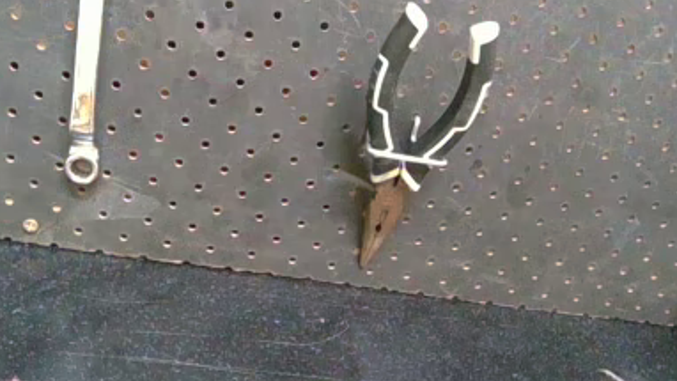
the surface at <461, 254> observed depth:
385 millimetres
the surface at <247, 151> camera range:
337 millimetres
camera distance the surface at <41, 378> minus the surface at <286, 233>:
-102 millimetres
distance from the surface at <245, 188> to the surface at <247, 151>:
24 millimetres
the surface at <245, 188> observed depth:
346 millimetres
